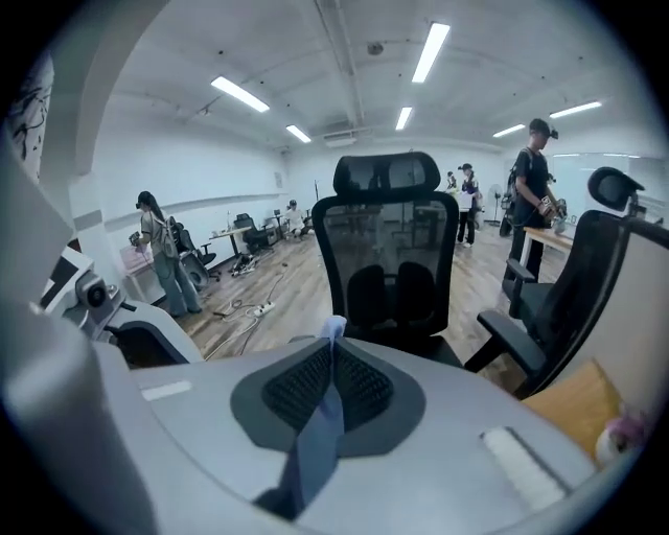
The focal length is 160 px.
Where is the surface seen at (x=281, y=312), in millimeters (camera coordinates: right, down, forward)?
(-541, 529, 1529)

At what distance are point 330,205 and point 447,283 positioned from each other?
51.1cm

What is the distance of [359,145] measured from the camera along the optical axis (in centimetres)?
438.6

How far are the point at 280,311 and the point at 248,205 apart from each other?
3.46 metres

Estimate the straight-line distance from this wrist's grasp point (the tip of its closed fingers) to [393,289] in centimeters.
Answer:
49.7

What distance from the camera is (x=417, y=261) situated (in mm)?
524

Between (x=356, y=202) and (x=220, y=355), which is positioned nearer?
(x=356, y=202)

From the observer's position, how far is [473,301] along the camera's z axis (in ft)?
4.31

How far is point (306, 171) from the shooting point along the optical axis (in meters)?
5.08

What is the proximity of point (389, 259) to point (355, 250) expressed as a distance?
0.12m

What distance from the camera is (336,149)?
460.9 centimetres

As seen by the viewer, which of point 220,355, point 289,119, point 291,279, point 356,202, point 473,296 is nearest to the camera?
point 356,202

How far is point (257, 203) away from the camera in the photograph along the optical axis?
4.09m

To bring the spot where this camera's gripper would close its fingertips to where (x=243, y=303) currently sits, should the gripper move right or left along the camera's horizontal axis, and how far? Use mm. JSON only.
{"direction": "left", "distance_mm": 1109}

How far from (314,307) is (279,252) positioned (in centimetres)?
235.7

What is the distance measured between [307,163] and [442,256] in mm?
5766

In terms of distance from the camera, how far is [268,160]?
14.129 feet

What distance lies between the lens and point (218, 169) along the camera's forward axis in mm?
2772

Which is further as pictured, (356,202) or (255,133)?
(255,133)

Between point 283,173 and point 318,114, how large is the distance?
2.44m

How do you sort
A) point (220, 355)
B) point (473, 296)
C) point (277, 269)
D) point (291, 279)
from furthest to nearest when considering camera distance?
point (277, 269) > point (291, 279) > point (473, 296) > point (220, 355)

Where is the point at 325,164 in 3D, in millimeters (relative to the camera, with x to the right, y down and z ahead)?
(-304, -3276, 4859)

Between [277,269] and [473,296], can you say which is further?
[277,269]

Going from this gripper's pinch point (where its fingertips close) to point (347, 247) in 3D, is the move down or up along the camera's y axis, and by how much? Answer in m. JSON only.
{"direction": "up", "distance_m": 0.103}

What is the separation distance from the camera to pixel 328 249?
1.814 feet

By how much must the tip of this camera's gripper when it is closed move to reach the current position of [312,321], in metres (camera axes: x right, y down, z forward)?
(-0.199, 0.494, 1.272)

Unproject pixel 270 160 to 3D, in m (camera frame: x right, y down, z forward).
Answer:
(-2.080, -3.267, 4.400)
